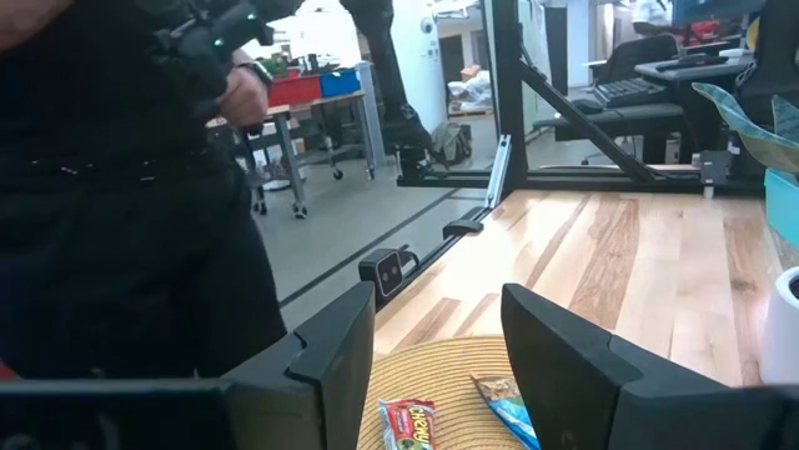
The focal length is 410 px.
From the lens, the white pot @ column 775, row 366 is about 272 mm away.
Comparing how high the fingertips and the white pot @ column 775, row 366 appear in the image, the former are higher.
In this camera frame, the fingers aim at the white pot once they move down.
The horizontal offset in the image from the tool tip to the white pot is 243 mm right.
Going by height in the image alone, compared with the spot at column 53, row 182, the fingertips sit lower.
